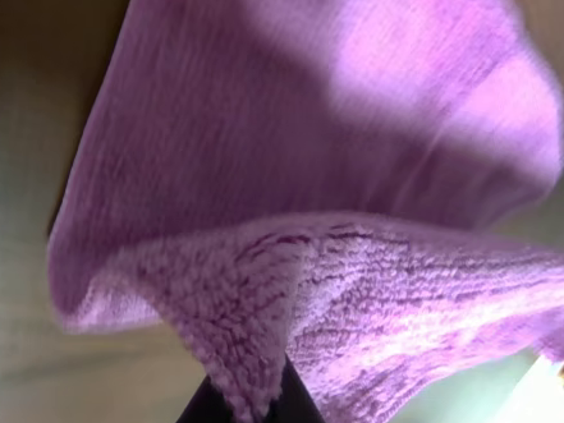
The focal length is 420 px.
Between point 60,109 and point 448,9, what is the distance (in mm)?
157

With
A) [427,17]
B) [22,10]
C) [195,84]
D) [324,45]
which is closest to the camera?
[22,10]

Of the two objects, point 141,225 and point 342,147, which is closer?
point 141,225

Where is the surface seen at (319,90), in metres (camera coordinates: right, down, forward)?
(0.014, -0.046, 0.159)

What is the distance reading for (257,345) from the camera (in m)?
0.083

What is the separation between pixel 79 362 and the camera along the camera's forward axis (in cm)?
14.4

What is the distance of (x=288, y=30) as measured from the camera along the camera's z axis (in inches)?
5.37

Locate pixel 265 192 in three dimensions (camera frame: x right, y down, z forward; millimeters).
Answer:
(-7, -8, 164)

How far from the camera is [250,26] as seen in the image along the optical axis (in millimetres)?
127

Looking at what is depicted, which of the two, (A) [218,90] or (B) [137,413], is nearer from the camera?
(A) [218,90]

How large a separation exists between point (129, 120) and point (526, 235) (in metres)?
0.385

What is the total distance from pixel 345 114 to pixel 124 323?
12.0 cm

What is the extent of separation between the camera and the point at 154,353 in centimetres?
16.6

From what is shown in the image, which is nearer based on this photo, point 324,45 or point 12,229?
point 12,229

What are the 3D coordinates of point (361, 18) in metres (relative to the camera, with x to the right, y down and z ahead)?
(0.028, -0.070, 0.152)

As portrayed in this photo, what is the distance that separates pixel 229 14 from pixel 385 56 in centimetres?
7.5

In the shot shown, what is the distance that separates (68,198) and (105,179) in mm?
12

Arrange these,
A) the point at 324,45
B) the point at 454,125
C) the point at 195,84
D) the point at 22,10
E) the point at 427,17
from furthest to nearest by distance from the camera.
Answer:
1. the point at 454,125
2. the point at 427,17
3. the point at 324,45
4. the point at 195,84
5. the point at 22,10

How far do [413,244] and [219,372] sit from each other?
130mm

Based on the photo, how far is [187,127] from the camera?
5.12 inches

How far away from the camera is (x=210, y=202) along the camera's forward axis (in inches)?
5.84

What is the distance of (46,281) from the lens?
0.121 meters

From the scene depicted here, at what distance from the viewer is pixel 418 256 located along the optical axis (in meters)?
0.185
